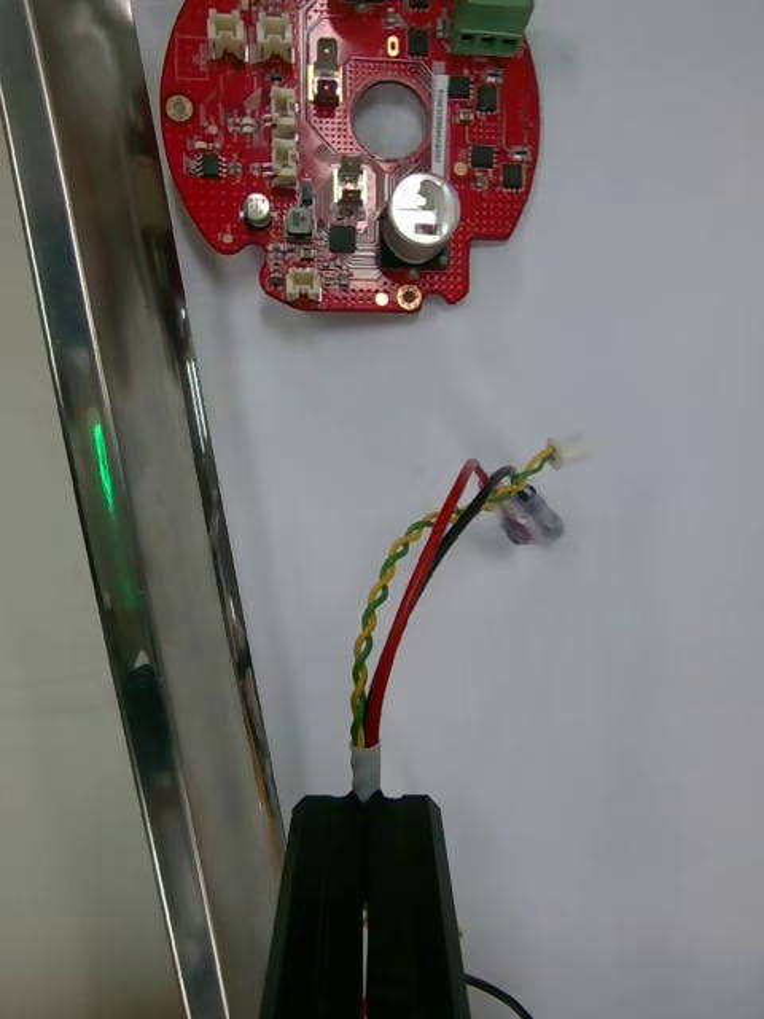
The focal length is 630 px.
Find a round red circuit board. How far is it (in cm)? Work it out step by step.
Pixel: (350, 142)
Endpoints: (167, 157), (537, 157)
Size in pixels = 537 - 167 = 370 px
True size ≈ 9.0 cm
Depth = focal length · true size / size in pixels = 630 · 9.0 / 370 = 15.3 cm
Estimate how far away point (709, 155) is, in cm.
15.4
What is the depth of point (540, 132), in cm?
15.4
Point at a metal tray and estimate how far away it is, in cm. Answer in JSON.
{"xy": [129, 607], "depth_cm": 14.1}
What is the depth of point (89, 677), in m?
0.177
